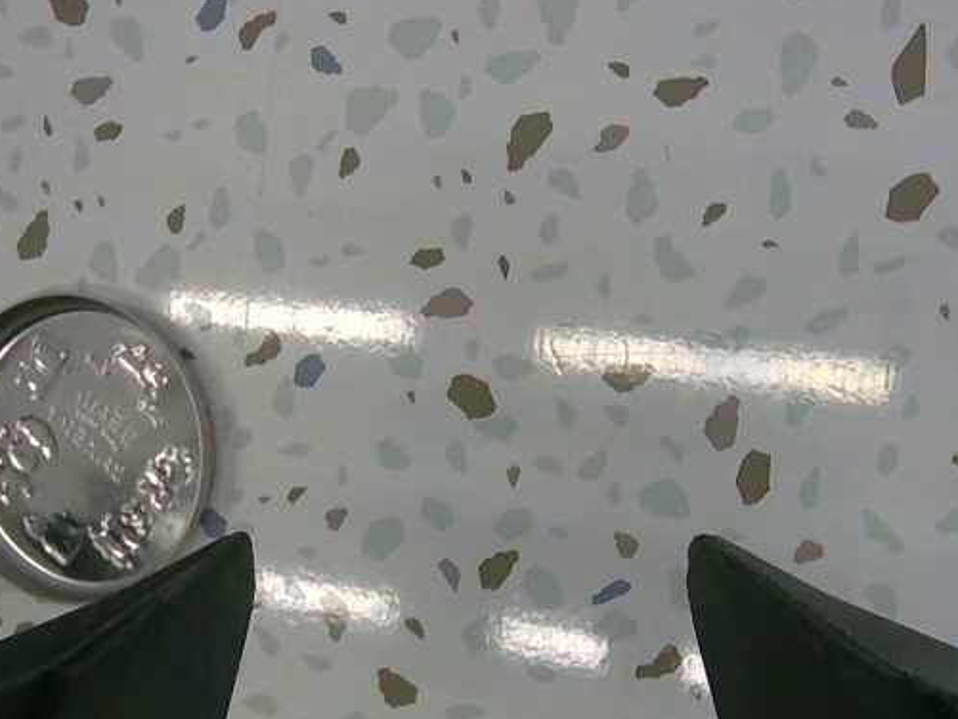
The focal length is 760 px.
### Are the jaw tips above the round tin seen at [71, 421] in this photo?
No.

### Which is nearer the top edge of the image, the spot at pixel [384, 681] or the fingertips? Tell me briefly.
The fingertips are nearer the top of the image than the spot at pixel [384, 681].

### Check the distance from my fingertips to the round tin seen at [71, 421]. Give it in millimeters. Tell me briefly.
Straight-line range from the fingertips to the round tin: 268mm.

